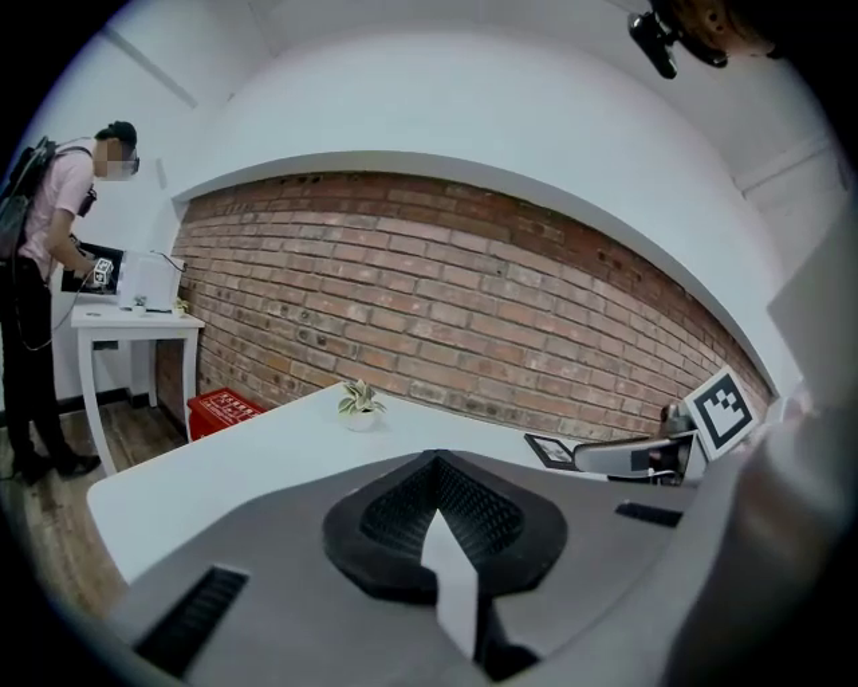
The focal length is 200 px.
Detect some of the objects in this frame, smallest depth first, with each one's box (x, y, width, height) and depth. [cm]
potted plant: [338, 380, 48, 51]; 32.1 cm
black picture frame: [524, 433, 55, 39]; 46.1 cm

